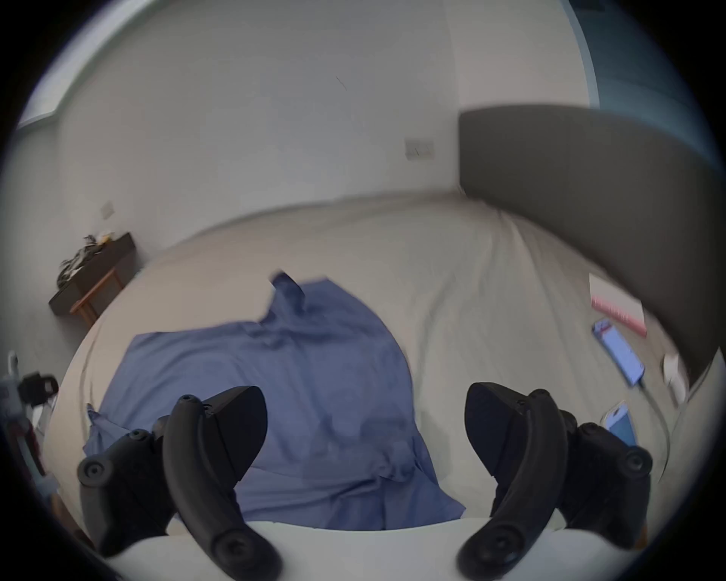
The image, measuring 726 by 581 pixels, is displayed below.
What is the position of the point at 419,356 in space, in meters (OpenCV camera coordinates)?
(0.085, 0.098, 0.304)

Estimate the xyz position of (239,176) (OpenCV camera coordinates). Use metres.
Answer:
(-0.672, -0.629, 0.945)

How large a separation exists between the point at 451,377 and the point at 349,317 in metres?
0.202

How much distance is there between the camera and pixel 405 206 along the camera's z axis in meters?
0.905

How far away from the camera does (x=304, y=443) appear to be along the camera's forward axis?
0.215 metres

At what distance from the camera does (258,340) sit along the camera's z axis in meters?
0.353

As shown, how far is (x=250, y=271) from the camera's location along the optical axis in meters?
0.574

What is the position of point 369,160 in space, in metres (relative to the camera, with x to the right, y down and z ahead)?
(0.036, -0.715, 1.041)

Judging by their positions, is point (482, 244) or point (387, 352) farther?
point (482, 244)

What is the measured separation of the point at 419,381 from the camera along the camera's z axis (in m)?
0.273

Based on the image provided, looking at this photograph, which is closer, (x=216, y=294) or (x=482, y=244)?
(x=216, y=294)

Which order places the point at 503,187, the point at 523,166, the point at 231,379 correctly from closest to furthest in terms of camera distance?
1. the point at 231,379
2. the point at 523,166
3. the point at 503,187

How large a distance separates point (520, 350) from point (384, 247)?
42.8cm

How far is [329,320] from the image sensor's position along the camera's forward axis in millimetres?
381

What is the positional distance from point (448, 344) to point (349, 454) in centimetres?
21.3

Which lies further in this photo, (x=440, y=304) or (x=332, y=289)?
(x=332, y=289)

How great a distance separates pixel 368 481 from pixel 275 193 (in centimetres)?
125.2

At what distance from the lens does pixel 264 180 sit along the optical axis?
99.6 centimetres

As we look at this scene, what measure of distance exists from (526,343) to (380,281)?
0.316m

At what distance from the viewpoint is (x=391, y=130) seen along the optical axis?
951 mm

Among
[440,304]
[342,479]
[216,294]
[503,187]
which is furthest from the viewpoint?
[503,187]

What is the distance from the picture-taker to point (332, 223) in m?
0.802

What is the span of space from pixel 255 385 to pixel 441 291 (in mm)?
378
